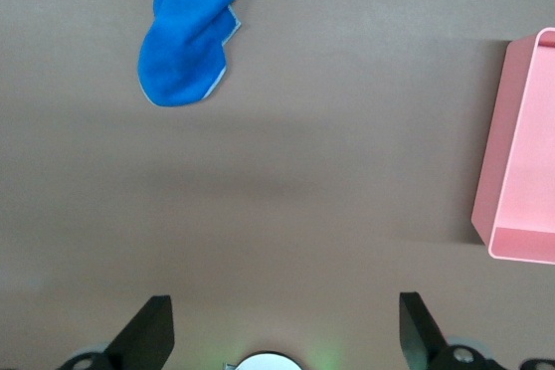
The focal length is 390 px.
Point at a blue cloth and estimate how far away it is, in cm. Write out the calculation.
Location: (187, 43)
Opposite edges: (154, 17), (229, 39)
Size in the image = sqrt((229 - 154)^2 + (39 - 17)^2) = 78 px
Real size: about 10.9 cm
Depth = focal length * real size / size in the image = 390 * 10.9 / 78 = 54.5 cm
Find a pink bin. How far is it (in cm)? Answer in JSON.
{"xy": [489, 168], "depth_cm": 58.6}
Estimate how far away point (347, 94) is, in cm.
60.9
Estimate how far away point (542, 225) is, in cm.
64.4
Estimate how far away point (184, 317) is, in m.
0.722
